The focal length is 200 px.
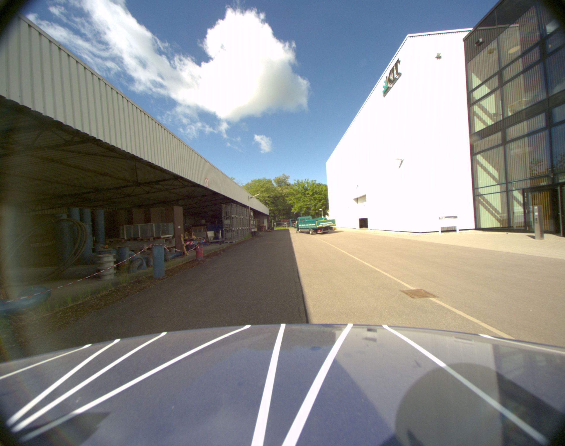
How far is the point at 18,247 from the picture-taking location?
6601 mm

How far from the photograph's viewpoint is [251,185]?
67914 mm

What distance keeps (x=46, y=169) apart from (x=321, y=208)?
5556 cm

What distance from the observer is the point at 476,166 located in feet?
46.4

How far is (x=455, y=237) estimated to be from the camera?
42.1ft

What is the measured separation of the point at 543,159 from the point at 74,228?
69.8ft

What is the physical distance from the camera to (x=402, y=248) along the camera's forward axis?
10469 mm

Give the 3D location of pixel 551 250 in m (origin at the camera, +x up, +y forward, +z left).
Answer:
(-0.92, 7.30, -9.85)

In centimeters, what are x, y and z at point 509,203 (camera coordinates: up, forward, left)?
(154, 1422, -1620)

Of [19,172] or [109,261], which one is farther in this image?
[19,172]

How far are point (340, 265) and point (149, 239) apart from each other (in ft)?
27.9

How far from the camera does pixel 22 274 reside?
6601 millimetres

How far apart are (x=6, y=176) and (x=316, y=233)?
2414 cm

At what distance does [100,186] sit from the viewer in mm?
13534

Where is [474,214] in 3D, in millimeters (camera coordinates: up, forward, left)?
(754, 14263, -13715)

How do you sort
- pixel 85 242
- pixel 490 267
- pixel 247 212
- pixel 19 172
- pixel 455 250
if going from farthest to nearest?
pixel 247 212 → pixel 19 172 → pixel 455 250 → pixel 85 242 → pixel 490 267

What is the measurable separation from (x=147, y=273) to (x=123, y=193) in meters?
12.7

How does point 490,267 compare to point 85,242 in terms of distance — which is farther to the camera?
point 85,242

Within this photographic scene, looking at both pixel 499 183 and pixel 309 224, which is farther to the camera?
pixel 309 224

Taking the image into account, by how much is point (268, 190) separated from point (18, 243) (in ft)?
203

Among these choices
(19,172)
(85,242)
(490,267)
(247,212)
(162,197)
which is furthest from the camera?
(247,212)

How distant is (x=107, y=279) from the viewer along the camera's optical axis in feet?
20.0

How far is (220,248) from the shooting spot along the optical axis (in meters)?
14.1
